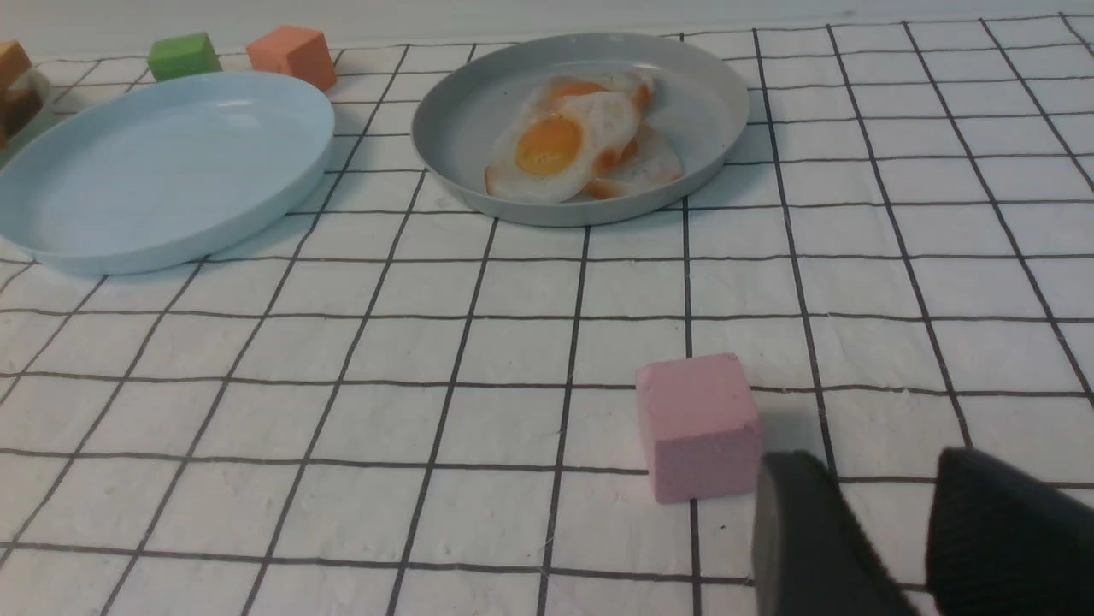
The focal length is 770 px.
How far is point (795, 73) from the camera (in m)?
0.48
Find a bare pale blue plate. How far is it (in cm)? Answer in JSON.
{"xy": [170, 170], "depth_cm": 46.2}
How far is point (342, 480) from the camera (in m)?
0.29
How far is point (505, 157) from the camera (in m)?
0.42
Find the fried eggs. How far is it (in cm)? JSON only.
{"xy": [555, 145], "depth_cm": 40.9}
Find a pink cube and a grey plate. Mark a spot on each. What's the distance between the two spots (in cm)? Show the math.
Pink cube: pixel (697, 423), depth ≈ 24.5 cm
Grey plate: pixel (461, 128), depth ≈ 46.7 cm
Gap across the image ≈ 18.2 cm
Depth gap = 46.7 − 24.5 = 22.2 cm
Total distance = √(gap across the image² + depth gap²) = √(18.2² + 22.2²) = 28.7 cm
